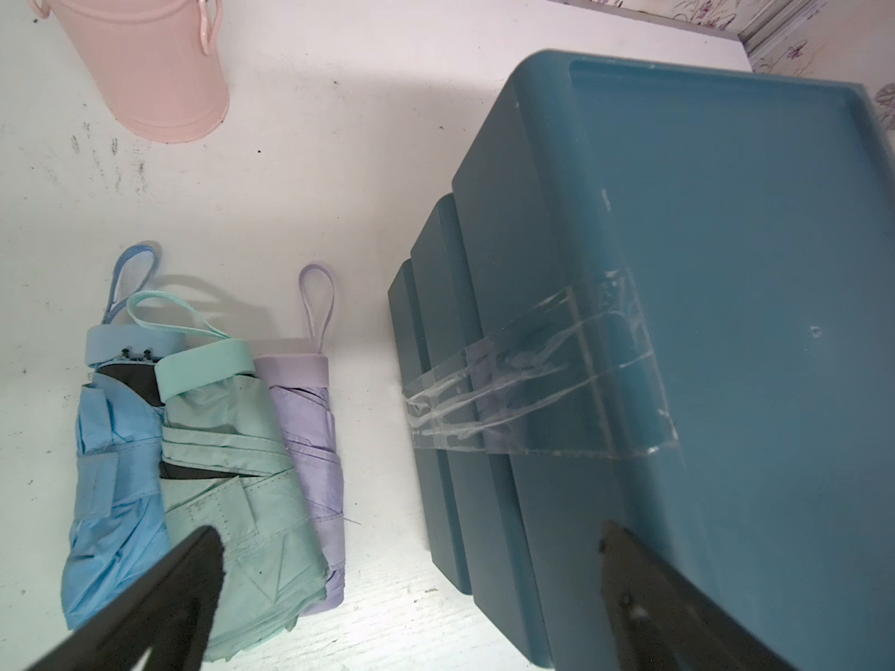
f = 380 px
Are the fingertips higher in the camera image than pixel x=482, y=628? Yes.
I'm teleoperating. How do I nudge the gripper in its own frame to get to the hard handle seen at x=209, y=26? 14.2cm to the left, 14.6cm up and 25.5cm forward from the fingertips.
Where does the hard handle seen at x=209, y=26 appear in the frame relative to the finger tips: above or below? In the frame, the hard handle seen at x=209, y=26 is above the finger tips.
